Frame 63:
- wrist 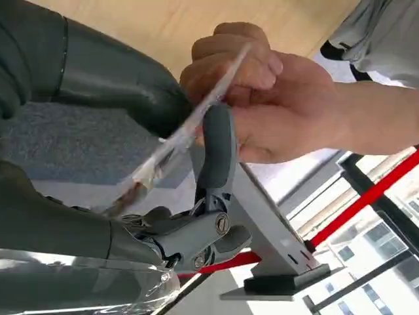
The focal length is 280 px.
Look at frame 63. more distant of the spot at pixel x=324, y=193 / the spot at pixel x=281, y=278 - The spot at pixel x=324, y=193
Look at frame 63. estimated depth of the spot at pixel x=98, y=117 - 1.3 m
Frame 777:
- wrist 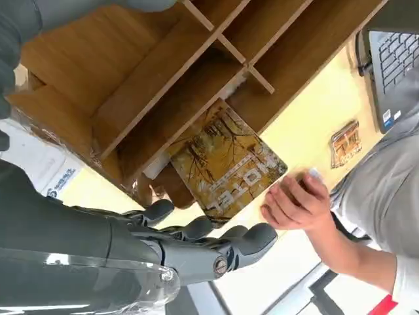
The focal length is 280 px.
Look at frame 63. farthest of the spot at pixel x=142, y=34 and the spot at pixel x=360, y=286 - The spot at pixel x=360, y=286
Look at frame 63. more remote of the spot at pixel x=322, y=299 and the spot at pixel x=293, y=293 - The spot at pixel x=322, y=299
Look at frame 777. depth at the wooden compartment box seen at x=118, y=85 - 0.2 m
